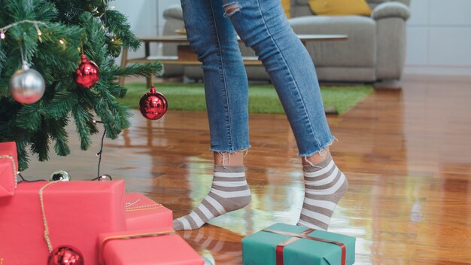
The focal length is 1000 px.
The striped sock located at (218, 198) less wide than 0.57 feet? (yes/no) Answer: yes
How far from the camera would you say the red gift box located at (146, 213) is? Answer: roughly 8.3 feet
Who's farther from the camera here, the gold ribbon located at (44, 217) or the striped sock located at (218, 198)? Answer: the striped sock
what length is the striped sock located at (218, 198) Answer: roughly 0.8 feet
